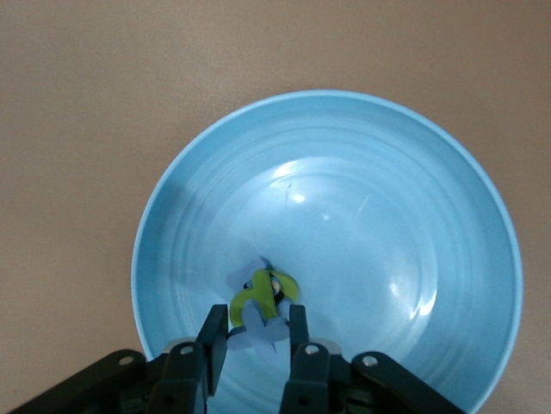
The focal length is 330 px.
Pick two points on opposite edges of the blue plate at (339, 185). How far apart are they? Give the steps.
Actual span ≈ 19.2 cm
Edges: (145, 207), (521, 270)
Apparent span = √((521 - 145)² + (270 - 207)²) = 381 px
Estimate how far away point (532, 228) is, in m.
0.189
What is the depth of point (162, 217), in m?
0.183
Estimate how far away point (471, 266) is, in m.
0.179
